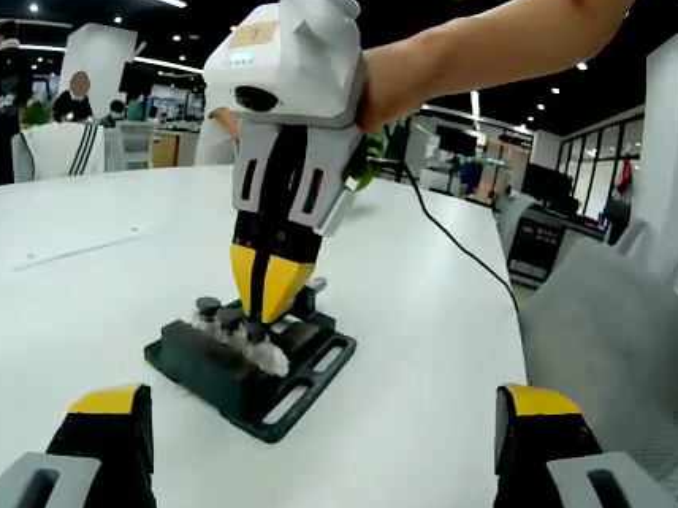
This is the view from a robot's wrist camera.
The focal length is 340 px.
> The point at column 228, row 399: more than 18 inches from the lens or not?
No.
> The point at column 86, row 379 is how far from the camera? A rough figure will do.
Around 8 inches.
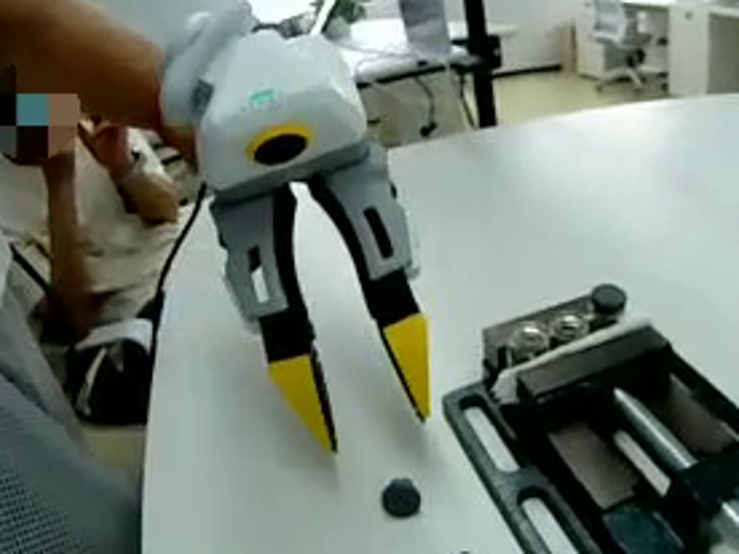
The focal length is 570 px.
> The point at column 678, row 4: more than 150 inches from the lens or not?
No.
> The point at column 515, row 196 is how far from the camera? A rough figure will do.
Around 22 inches.
